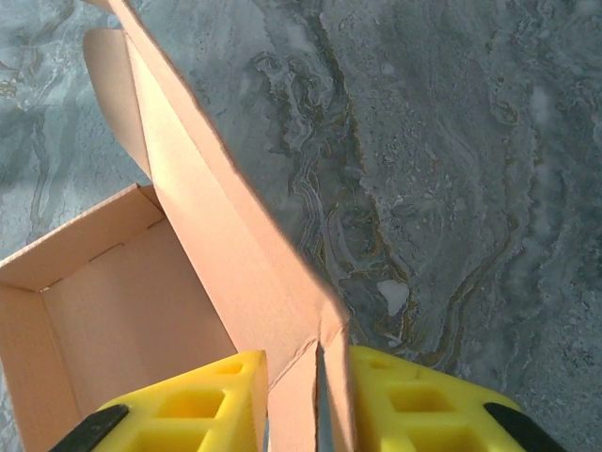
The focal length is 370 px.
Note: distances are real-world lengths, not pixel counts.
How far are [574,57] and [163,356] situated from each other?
36.3 centimetres

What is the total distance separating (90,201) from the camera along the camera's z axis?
0.895 ft

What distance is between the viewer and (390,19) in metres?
0.31

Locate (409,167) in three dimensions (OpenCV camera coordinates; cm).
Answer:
(7.5, -4.2, 25.7)

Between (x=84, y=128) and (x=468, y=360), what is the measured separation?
329 millimetres

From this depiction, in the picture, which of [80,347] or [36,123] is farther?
[36,123]

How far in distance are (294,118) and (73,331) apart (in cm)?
21.2

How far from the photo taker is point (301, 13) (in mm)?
323

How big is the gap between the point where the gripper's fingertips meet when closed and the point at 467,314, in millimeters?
159

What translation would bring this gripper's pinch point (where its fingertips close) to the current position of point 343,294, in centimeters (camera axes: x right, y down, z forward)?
(2.5, 0.7, 13.6)

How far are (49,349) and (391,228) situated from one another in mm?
227

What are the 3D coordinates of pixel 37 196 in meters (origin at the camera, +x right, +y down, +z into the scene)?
(-0.203, -0.023, 0.279)

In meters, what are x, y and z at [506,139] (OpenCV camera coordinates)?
(0.145, -0.061, 0.258)

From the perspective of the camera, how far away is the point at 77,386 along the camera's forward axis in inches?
8.67

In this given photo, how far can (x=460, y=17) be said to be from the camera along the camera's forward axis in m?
0.30

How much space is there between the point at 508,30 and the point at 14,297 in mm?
404

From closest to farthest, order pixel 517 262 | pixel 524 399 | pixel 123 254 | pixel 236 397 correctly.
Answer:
pixel 236 397 → pixel 524 399 → pixel 517 262 → pixel 123 254

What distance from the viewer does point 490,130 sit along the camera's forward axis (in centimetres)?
26.2

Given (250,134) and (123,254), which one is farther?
(250,134)

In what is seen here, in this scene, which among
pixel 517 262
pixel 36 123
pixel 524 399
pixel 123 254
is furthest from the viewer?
pixel 36 123

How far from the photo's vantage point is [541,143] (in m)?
0.25

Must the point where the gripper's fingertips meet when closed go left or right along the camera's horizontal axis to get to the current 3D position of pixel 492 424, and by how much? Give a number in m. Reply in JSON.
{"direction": "right", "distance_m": 0.029}

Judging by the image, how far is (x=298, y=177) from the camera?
263 millimetres

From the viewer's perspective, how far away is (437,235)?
0.24m

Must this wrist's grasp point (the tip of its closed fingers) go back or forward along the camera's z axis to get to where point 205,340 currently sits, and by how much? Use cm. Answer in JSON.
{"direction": "forward", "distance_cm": 12.9}

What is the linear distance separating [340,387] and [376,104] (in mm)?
248

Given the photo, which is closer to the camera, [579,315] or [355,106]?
[579,315]
